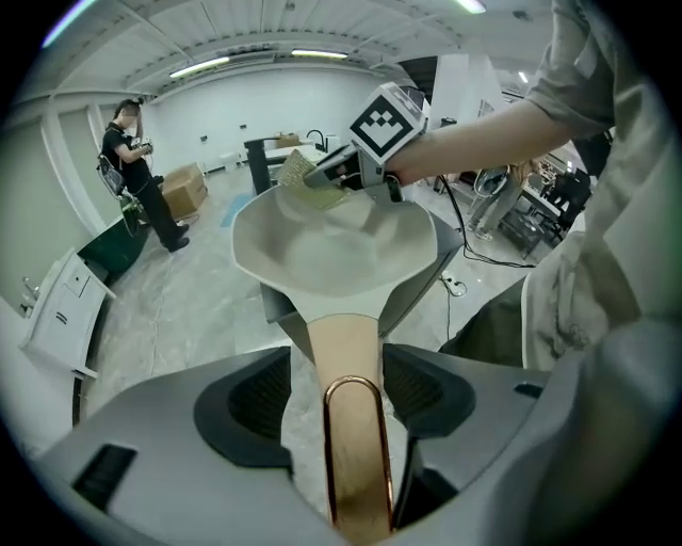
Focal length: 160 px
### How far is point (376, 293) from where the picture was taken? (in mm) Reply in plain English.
Point (376, 293) sits 144mm from the camera.

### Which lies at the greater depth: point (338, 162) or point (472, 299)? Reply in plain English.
From the camera's viewpoint, the farther of point (338, 162) and point (472, 299) is point (472, 299).

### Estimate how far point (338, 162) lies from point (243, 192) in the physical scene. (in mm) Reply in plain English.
The vector from point (243, 192) to point (338, 162) has a length of 2914mm.

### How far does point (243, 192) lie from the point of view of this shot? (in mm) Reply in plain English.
The depth of point (243, 192) is 2327mm.

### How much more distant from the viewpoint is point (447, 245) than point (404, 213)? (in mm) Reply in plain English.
Taking point (404, 213) as the reference, point (447, 245) is farther away by 68mm.

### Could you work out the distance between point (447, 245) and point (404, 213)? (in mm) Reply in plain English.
Measured point to point, point (447, 245) and point (404, 213) are 161mm apart.

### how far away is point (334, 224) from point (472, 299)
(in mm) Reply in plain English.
The 3D distance between point (472, 299) and point (334, 224) comes to 1486mm.

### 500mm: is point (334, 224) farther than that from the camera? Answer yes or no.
no

